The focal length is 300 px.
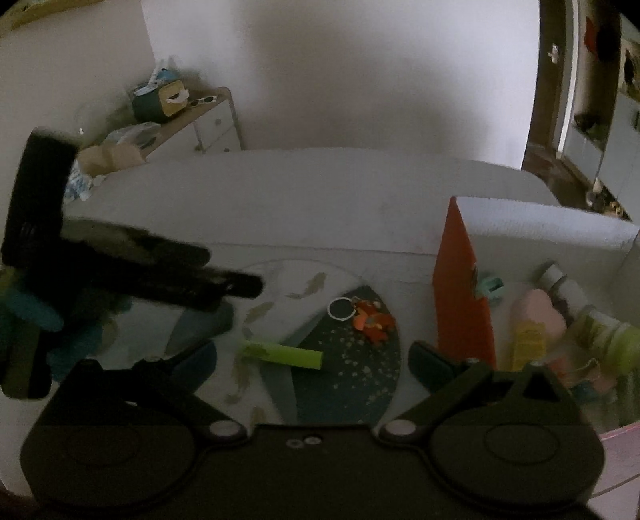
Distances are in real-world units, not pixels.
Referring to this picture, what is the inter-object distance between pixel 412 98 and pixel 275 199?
2.882 ft

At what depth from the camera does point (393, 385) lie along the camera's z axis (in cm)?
24.2

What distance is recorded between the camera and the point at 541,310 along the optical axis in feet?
0.773

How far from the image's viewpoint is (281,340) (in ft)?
0.946

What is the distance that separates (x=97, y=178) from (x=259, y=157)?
1.770 feet

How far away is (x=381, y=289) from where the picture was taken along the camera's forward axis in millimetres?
317

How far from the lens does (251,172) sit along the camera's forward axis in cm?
54.0

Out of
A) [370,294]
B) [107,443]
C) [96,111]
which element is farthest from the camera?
[96,111]

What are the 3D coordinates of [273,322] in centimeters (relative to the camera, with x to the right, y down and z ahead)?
(-4.2, 5.0, 30.5)

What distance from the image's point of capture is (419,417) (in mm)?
61

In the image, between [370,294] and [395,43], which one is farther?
[395,43]

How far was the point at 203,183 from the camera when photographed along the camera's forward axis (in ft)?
1.779

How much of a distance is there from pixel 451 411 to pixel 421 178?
46.5 centimetres

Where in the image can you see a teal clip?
(490, 286)

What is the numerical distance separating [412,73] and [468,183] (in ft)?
2.491

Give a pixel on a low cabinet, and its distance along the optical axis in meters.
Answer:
[208,119], 0.968 meters

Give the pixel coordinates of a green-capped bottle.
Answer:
[608,336]

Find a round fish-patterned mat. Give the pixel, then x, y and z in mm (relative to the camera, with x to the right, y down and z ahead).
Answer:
(352,384), at (35, 97, 249)

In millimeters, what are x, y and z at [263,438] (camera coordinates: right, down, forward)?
(-10, 33, 54)

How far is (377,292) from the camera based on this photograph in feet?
1.036

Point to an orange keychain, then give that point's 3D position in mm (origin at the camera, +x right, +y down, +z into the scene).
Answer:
(369, 315), at (55, 40, 283)

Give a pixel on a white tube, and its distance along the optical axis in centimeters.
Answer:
[560, 280], 23.8 centimeters

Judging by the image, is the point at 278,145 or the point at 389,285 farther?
the point at 278,145
